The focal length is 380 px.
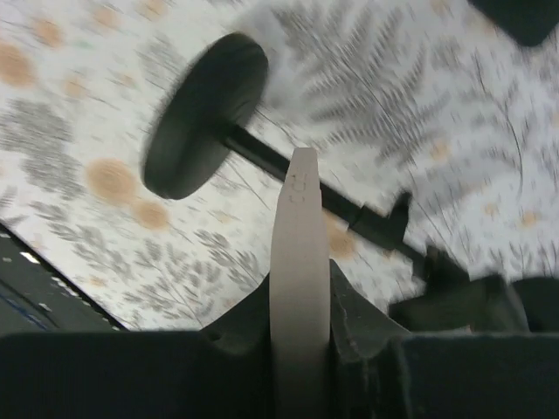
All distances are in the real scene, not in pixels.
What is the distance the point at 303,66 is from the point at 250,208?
0.416 feet

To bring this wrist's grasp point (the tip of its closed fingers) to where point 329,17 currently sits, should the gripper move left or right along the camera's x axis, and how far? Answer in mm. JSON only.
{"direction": "right", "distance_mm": 24}

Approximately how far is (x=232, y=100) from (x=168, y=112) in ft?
0.122

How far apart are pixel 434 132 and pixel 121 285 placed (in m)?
0.324

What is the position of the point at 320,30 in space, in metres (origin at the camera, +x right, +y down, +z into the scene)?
(0.030, -0.127, 0.268)

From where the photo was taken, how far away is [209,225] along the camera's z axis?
1.139 ft

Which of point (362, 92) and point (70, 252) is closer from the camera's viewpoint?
point (362, 92)

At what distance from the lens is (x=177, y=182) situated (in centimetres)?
21.9

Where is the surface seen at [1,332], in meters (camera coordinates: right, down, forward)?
(-0.289, 0.128, 0.412)

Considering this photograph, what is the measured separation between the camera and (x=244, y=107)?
0.758 feet

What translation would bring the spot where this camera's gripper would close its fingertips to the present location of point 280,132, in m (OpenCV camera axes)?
(-0.010, -0.082, 0.156)

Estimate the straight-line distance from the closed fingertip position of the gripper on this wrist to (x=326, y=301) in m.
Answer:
0.071

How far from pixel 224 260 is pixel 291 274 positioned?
0.958 feet

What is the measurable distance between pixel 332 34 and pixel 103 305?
336 mm

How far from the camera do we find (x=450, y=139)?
0.300 m

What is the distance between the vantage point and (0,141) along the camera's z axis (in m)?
0.318

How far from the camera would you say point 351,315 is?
0.083 meters

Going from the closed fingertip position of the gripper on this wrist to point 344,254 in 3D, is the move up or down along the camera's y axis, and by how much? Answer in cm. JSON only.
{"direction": "down", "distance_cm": 2.3}

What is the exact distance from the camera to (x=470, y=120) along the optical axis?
0.292 metres

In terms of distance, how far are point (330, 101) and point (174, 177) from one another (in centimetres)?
14.0

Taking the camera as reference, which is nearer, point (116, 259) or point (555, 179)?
point (555, 179)

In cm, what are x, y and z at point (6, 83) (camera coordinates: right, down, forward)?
(-20.2, -9.4, 29.6)

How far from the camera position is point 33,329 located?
0.409 meters

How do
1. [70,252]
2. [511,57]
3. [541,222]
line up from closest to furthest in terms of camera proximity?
1. [511,57]
2. [541,222]
3. [70,252]

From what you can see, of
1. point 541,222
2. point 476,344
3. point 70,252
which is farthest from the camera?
point 70,252

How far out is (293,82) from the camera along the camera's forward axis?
0.286 meters

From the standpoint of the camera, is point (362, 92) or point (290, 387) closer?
point (290, 387)
